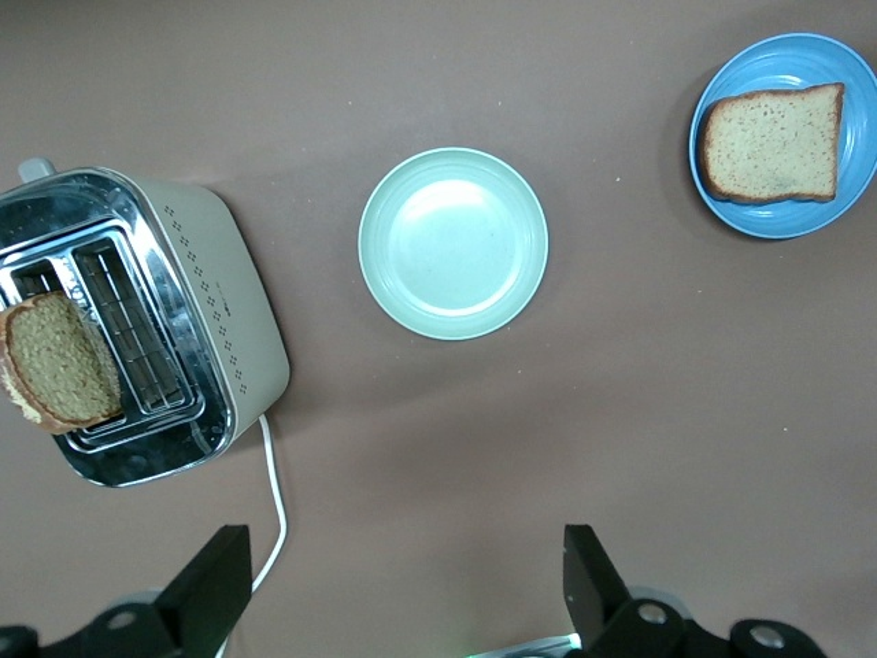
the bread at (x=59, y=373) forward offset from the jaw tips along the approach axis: 238 mm
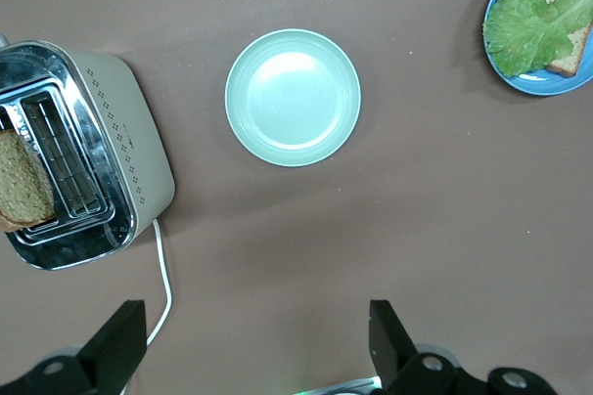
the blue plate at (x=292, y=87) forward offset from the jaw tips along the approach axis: 420 mm
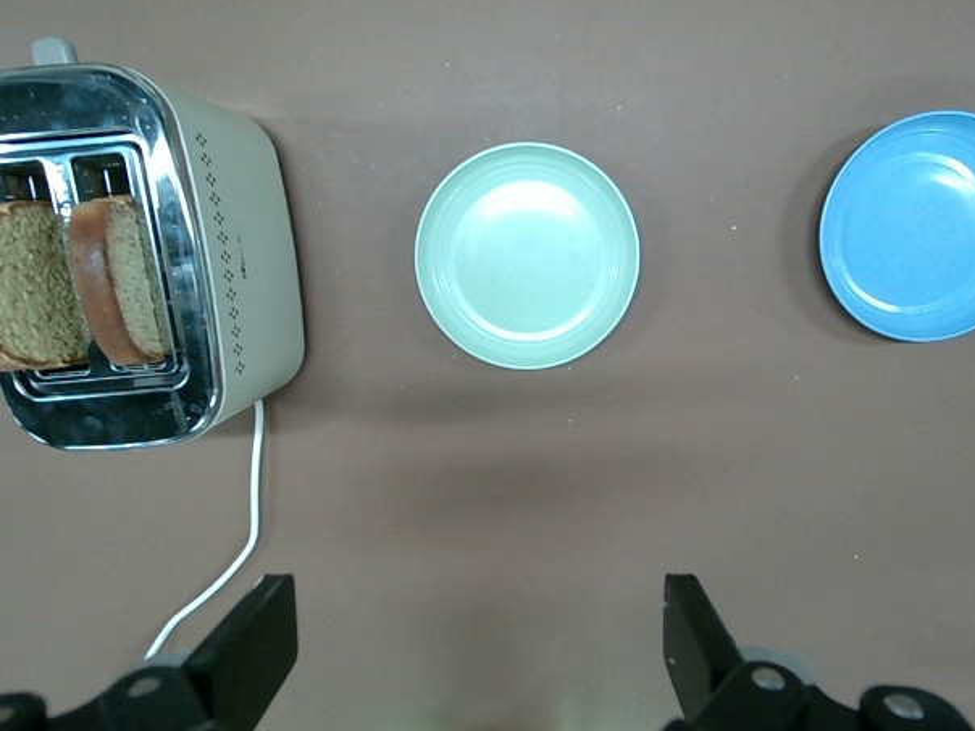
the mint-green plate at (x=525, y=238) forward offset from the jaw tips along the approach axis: 418 mm
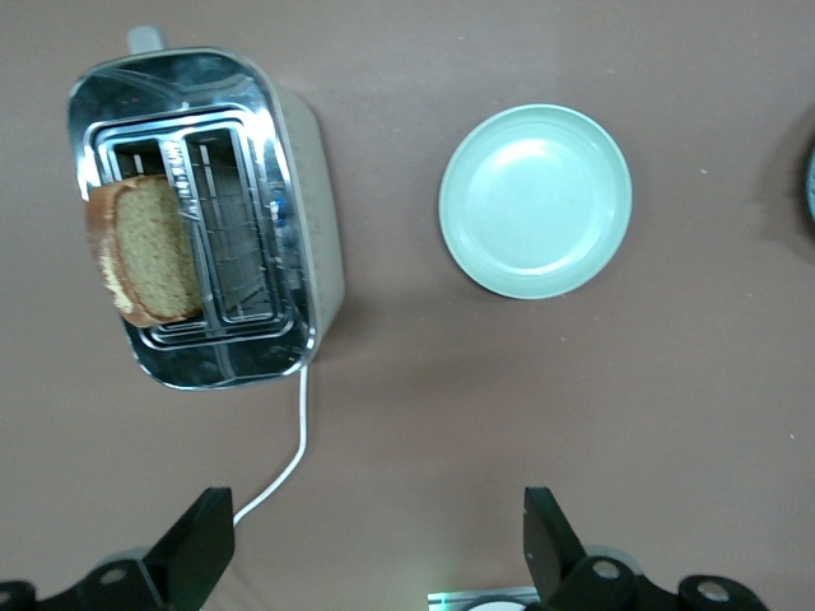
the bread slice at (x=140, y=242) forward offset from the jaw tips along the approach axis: 183 mm
